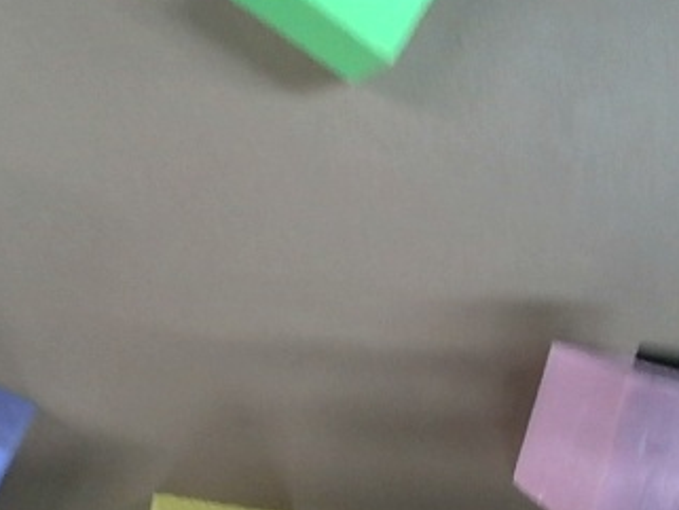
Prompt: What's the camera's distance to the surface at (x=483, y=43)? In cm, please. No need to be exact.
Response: around 33cm

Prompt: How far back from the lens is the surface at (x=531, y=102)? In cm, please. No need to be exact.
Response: around 34cm

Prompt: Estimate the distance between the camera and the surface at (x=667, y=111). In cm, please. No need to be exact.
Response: around 35cm

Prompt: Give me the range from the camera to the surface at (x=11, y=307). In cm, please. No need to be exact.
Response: around 30cm

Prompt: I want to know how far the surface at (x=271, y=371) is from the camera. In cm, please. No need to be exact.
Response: around 33cm

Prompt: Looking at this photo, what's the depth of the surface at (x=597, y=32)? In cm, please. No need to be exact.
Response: around 34cm

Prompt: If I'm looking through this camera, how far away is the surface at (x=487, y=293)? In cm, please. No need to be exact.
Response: around 34cm

